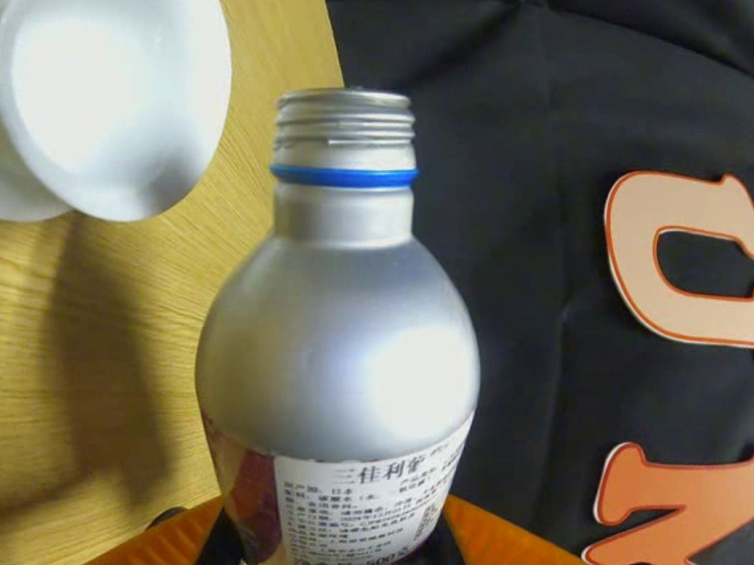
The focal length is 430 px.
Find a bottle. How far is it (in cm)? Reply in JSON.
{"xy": [337, 343], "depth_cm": 7.2}
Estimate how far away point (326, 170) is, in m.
0.07
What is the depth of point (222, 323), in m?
0.08
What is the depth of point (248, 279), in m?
0.08
